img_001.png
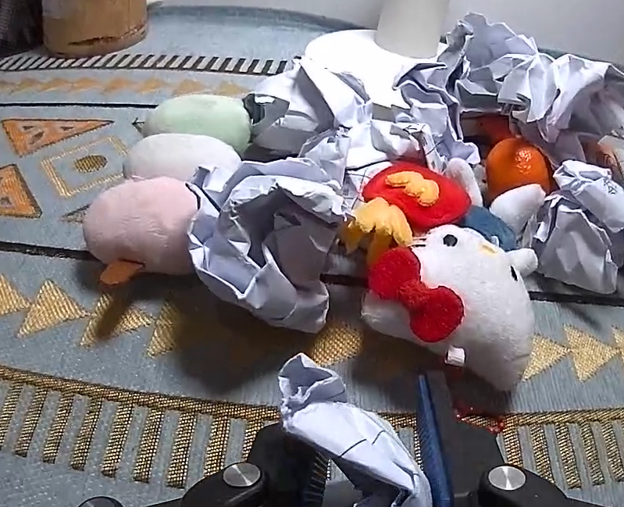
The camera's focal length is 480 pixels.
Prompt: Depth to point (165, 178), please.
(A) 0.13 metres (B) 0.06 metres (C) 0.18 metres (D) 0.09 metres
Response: (C)

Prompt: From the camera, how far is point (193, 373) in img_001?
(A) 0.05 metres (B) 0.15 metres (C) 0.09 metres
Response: (B)

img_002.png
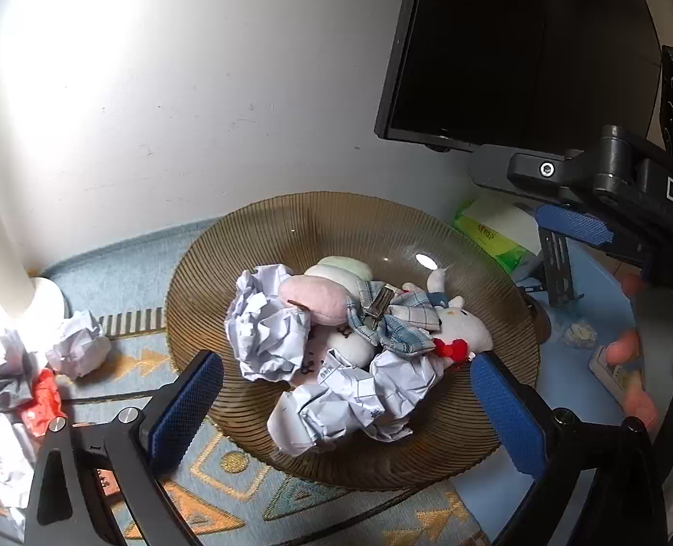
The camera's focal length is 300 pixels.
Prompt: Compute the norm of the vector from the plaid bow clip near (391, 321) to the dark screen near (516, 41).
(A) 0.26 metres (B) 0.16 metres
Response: (A)

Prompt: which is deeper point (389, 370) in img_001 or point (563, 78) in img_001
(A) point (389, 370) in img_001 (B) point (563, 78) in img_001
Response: (B)

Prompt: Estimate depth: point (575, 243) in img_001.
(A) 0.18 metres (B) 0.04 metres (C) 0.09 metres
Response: (A)

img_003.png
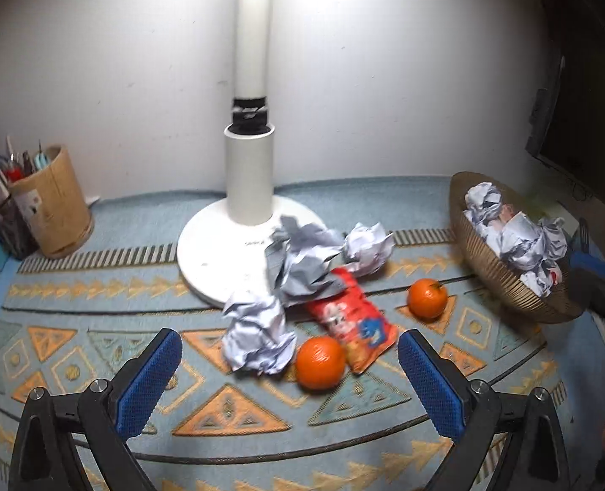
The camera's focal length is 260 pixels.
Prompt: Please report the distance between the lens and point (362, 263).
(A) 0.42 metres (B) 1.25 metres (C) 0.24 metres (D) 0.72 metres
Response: (C)

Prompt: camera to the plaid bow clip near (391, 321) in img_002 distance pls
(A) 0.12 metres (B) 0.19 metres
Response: (B)

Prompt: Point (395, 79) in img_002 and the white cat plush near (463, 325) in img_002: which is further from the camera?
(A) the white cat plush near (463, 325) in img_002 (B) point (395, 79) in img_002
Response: (A)

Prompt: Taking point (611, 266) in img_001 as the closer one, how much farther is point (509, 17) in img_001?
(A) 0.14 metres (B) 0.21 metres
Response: (B)

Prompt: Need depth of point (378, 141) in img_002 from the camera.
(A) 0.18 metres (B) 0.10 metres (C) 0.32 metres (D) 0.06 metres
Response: (C)

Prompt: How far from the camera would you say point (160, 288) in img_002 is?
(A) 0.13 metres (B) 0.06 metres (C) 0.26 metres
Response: (C)

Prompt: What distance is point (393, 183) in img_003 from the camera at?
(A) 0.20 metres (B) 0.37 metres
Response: (B)

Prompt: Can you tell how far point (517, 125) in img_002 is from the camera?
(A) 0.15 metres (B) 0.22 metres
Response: (B)

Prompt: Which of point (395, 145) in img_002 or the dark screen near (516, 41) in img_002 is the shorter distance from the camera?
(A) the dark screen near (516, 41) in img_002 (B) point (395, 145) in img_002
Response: (A)

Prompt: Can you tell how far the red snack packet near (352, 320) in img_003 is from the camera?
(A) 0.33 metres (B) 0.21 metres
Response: (B)

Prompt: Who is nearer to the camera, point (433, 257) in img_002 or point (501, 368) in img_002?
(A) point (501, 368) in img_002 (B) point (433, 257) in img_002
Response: (A)

